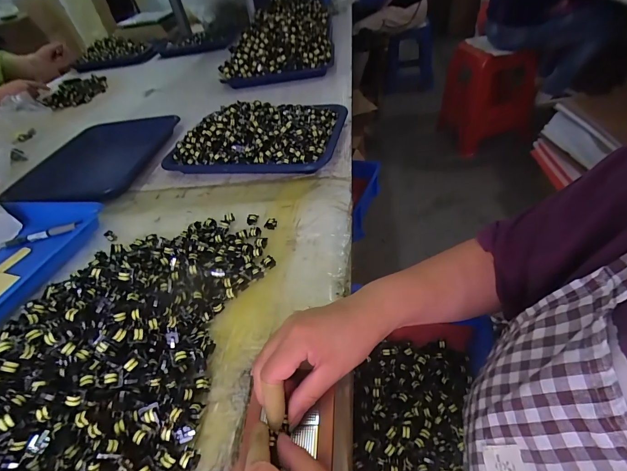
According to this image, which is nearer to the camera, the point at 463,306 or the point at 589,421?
the point at 589,421

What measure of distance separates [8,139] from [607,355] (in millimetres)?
1281

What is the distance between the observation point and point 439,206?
145.3 cm

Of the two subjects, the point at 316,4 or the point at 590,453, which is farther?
the point at 316,4

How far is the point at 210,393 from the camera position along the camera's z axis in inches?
12.18

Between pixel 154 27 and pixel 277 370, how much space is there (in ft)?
5.881

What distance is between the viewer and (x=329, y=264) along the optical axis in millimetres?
412

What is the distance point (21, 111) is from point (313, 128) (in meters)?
0.854

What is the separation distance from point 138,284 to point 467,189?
151.2 cm

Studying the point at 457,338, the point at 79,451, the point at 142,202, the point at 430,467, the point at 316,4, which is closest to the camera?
the point at 79,451

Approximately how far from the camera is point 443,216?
1.453 meters

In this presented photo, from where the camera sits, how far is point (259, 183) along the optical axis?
0.605 m

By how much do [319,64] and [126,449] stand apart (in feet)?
3.141

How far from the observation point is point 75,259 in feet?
1.625

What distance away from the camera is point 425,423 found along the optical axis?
0.370 meters

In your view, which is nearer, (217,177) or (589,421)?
(589,421)

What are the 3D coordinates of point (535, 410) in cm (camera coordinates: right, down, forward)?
(14.1, 11.1, 20.8)

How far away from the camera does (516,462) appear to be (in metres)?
0.217

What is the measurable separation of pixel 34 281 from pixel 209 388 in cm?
32.2

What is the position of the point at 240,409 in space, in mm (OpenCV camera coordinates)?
(-63, 150, 293)

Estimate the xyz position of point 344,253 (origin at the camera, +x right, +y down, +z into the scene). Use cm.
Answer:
(4.2, 2.3, 43.4)

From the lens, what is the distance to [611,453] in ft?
0.575

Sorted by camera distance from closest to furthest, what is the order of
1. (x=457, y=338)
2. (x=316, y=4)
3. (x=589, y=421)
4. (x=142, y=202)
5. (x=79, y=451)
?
(x=589, y=421) → (x=79, y=451) → (x=457, y=338) → (x=142, y=202) → (x=316, y=4)
